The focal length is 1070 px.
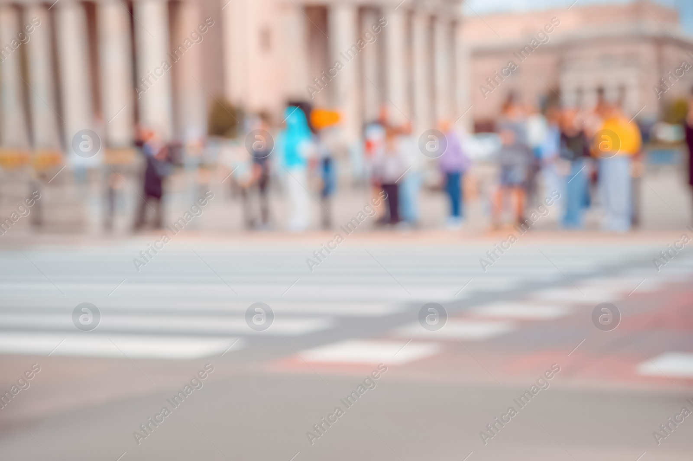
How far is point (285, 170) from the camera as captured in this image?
19266 millimetres

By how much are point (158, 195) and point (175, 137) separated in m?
49.5

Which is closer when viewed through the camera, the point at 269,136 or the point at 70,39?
the point at 269,136

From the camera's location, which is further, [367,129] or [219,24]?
[219,24]

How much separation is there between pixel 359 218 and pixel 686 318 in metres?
13.2

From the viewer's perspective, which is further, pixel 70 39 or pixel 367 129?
pixel 70 39

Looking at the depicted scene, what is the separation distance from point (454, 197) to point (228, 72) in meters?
54.0

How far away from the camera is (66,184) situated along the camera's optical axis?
31266mm

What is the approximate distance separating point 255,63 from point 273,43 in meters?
3.83

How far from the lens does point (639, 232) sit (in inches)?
671

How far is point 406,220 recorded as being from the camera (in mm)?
20062

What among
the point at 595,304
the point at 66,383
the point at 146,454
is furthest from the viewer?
the point at 595,304

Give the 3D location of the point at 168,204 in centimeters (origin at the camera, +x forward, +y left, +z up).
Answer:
(3072, 511, 76)

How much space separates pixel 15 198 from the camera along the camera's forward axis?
2209 cm

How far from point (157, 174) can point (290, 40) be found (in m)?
56.9

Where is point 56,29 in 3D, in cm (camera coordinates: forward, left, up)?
(7288, 1980, 1370)

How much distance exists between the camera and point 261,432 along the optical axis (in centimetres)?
550

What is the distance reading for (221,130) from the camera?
54812 millimetres

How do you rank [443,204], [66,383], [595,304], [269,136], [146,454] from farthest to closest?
[443,204], [269,136], [595,304], [66,383], [146,454]

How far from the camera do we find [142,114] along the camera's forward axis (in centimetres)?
6831

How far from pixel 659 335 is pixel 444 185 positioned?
1220 centimetres

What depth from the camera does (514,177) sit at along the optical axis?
1770cm

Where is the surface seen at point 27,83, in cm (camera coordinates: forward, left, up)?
(6956, 2079, 956)
